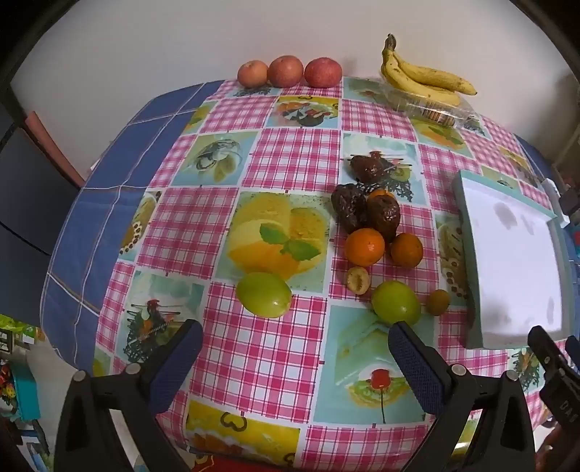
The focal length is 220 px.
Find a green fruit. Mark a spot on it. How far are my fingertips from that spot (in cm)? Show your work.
Where the fingertips would meet: at (293, 313), depth ≈ 13.1 cm
Green fruit: at (262, 292), depth ≈ 18.2 cm
Ahead = object depth − fingertip depth = 18.2 − 13.1 = 5.1 cm
Right of the fingertips ≈ -2.5 cm
Down from the fingertips ≈ -0.4 cm
Distance = √(ahead² + right² + down²) = √(5.1² + (-2.5)² + (-0.4)²) = 5.7 cm
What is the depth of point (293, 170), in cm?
27.4
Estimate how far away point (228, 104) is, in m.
0.355
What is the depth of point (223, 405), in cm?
17.0
